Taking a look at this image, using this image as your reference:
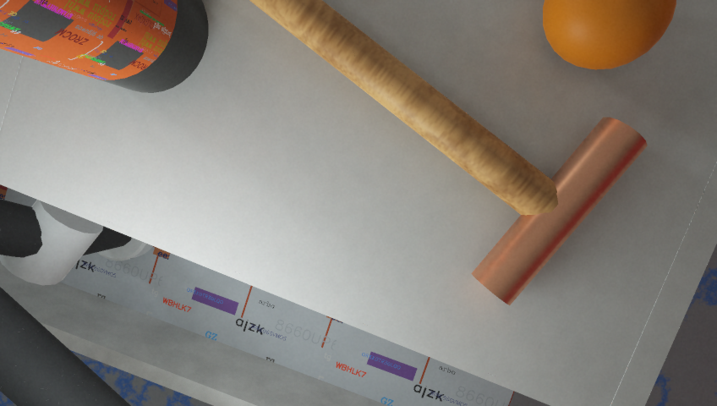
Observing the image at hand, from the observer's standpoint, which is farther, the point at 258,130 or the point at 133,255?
the point at 133,255

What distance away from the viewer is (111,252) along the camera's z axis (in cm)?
69.0

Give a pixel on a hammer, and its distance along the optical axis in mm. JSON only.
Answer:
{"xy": [474, 145], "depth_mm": 254}

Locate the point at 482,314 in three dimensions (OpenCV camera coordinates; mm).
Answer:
(73, 65, 283)

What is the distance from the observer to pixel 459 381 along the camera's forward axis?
0.68m

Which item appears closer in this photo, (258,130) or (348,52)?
(348,52)

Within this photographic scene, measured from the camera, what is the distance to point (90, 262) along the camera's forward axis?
2.400 ft

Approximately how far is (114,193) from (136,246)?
0.42 m

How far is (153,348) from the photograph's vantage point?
0.64 meters

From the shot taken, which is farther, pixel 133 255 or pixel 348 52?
pixel 133 255

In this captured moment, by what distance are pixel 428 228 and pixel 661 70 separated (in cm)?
15.5

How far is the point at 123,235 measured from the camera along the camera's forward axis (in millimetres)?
661

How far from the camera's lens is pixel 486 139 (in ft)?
0.84

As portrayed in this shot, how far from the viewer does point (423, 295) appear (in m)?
0.29

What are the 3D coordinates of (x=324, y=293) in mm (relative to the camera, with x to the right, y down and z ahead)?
(-21, 55, 292)

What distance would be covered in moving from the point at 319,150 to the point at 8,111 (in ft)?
0.66

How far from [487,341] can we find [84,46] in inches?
10.09

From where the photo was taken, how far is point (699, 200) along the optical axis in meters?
0.27
